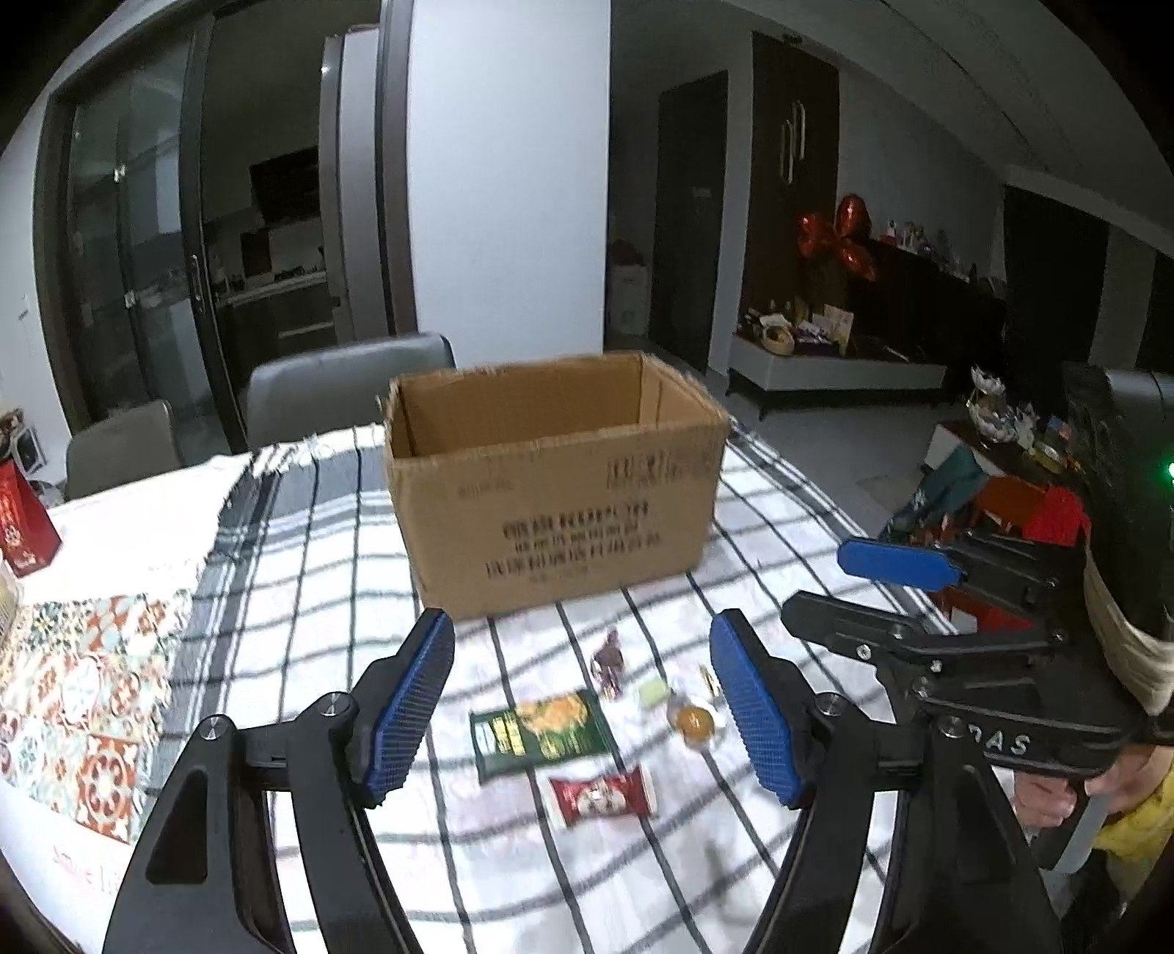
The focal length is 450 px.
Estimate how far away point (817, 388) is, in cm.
228.9
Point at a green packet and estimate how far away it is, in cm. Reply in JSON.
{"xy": [552, 730], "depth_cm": 25.7}
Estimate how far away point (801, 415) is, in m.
2.376
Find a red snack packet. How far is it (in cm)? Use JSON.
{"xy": [609, 796], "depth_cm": 21.5}
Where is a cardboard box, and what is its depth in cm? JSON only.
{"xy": [569, 478], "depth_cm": 28.3}
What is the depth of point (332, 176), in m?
1.039
